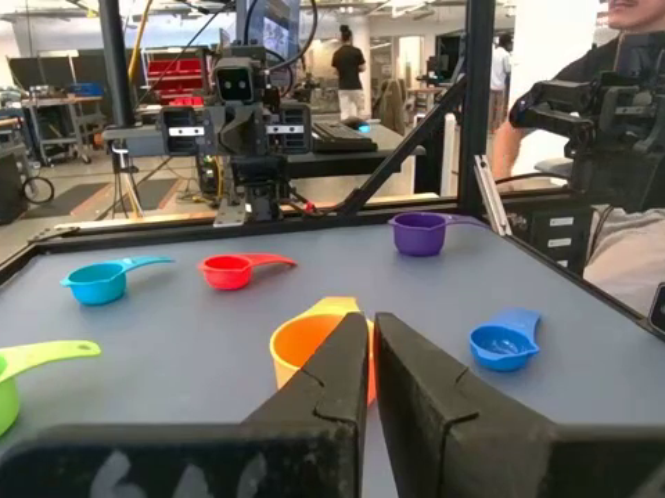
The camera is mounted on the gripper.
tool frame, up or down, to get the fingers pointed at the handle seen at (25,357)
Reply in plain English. In the gripper frame, the vertical direction toward the handle seen at (25,357) is down.
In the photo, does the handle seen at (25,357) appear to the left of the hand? Yes
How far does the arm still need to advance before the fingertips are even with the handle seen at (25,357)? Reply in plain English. The forward distance from the fingertips along the tool axis to the handle seen at (25,357) is 8.0 inches.
